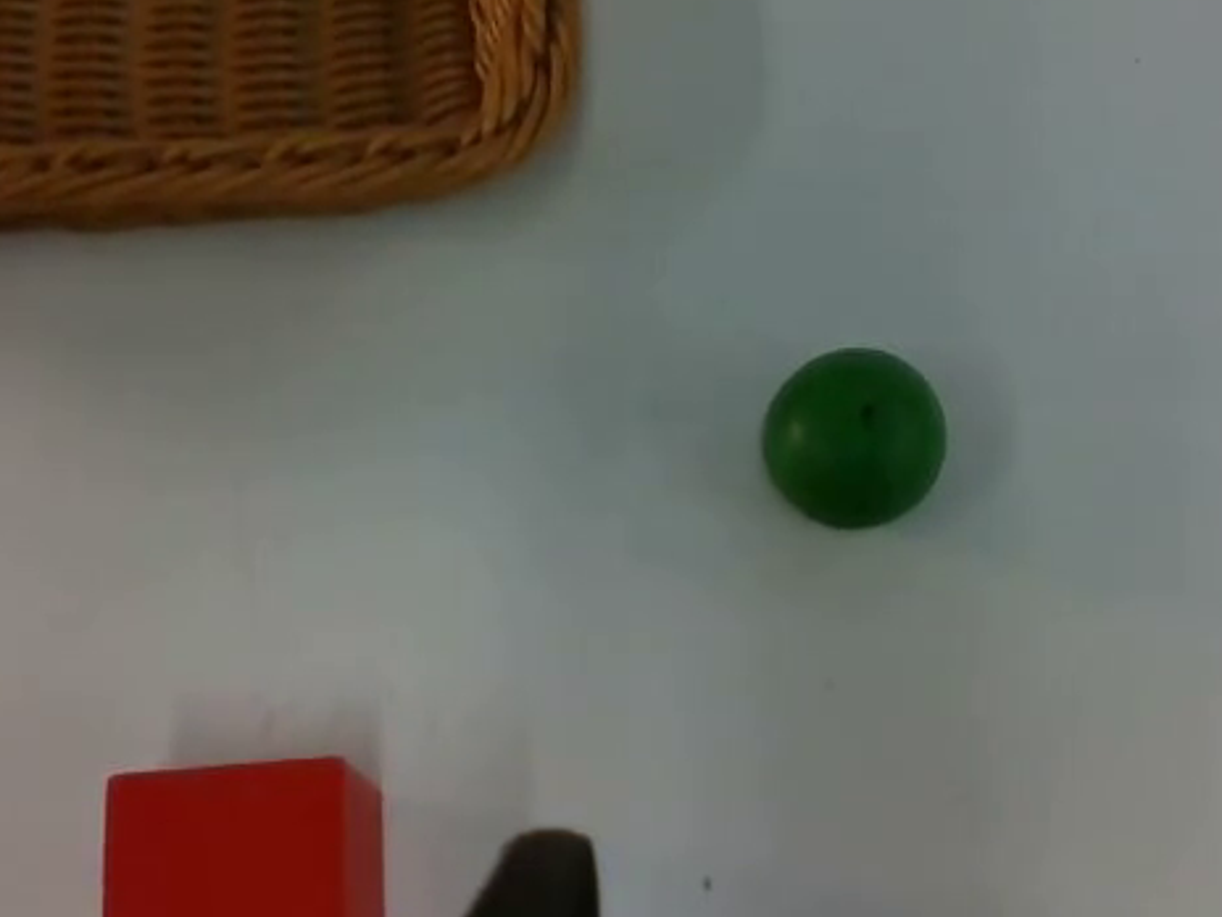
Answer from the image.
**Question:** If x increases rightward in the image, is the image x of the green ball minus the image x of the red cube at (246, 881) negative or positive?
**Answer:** positive

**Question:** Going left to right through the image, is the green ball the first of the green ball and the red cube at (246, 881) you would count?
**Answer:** no

